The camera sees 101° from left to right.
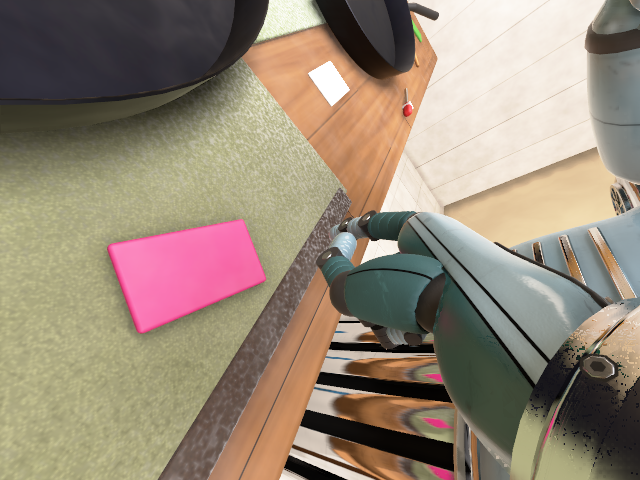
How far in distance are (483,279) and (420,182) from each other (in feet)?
9.605

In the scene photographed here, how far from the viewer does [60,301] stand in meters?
0.146

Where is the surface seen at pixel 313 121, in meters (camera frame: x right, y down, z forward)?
(-0.009, -0.173, 0.383)

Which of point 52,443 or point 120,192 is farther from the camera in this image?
point 120,192

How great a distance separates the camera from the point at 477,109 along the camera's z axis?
2.230 metres

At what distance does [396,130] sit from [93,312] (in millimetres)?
622

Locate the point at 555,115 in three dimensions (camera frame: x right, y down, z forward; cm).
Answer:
(185.1, -97.8, 206.8)

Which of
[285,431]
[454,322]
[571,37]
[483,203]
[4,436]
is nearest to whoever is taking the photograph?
[454,322]

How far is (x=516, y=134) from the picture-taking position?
7.360 ft

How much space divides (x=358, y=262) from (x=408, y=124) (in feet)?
1.626

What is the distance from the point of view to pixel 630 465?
0.095 feet

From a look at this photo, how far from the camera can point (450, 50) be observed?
2.048 metres

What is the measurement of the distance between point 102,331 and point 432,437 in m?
0.239

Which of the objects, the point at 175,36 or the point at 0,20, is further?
the point at 175,36

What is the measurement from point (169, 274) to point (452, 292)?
17.8 cm

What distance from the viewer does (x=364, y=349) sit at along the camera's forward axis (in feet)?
1.112

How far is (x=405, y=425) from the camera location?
0.219 meters

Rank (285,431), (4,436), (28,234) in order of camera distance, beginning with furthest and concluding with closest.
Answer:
(285,431)
(28,234)
(4,436)

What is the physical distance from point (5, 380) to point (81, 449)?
0.050m

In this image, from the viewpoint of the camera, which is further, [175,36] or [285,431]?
[175,36]

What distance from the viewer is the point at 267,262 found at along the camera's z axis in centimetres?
24.8

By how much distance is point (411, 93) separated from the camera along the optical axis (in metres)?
0.790

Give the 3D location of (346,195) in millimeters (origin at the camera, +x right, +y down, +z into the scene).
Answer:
(37, -63, 371)
